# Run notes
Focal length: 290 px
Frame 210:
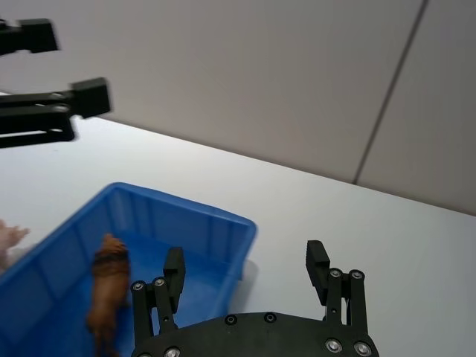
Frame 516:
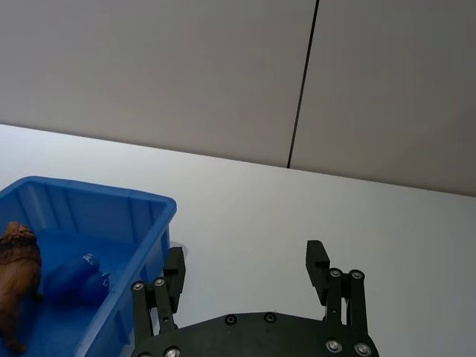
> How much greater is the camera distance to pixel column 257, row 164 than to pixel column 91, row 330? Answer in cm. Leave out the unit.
34.0
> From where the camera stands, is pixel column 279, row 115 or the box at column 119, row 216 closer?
box at column 119, row 216
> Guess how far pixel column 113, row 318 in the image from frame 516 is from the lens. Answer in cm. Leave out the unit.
19.8
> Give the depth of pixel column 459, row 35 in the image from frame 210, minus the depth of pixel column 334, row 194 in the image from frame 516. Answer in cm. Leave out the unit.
-10.3
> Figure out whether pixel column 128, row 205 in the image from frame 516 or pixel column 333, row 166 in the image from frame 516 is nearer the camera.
pixel column 128, row 205 in the image from frame 516
